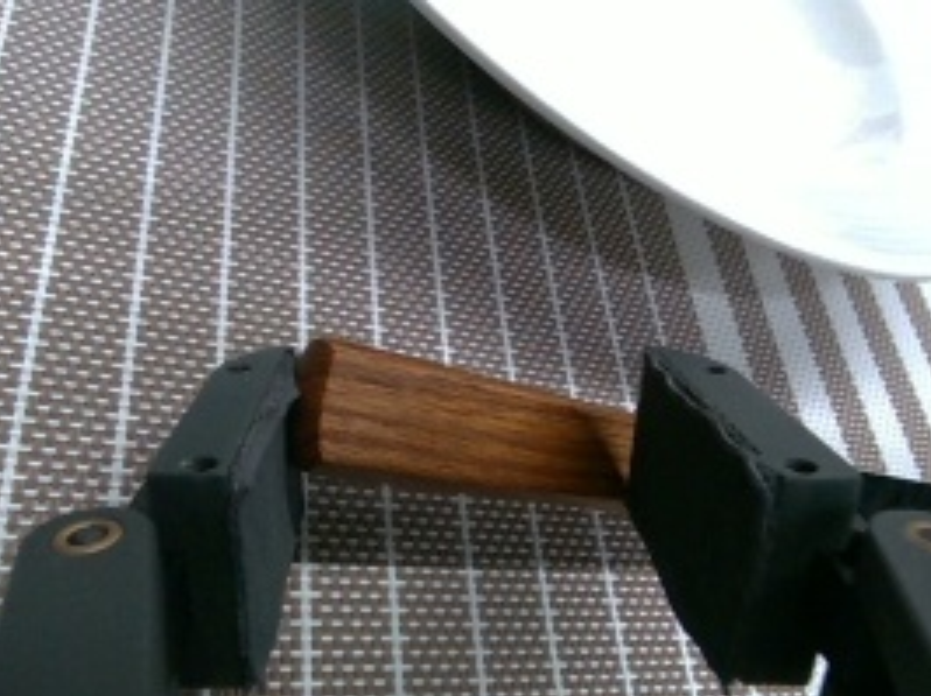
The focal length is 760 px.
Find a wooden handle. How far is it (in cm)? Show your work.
Position in the image: (407, 421)
Opposite edges: (451, 488), (471, 370)
Size in pixels = sqrt((471 - 451)^2 + (488 - 370)^2) = 120 px
Physical size ≈ 1.6 cm
Depth = focal length * physical size / size in pixels = 760 * 1.6 / 120 = 10.1 cm
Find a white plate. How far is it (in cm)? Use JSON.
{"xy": [810, 113], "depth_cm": 20.3}
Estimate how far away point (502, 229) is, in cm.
15.2
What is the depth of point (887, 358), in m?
0.189
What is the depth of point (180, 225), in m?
0.121
